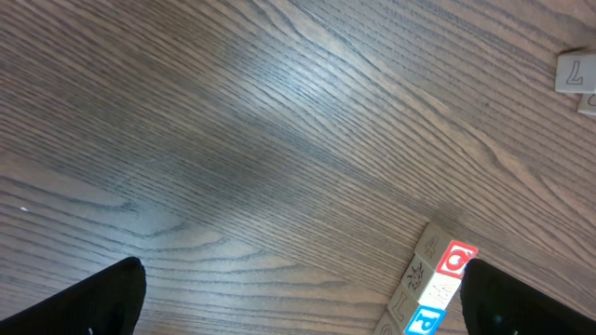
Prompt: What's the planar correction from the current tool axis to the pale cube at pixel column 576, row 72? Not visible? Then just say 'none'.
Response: You'd go 21.2 centimeters to the right and 3.8 centimeters up.

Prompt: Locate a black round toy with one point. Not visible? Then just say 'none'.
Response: none

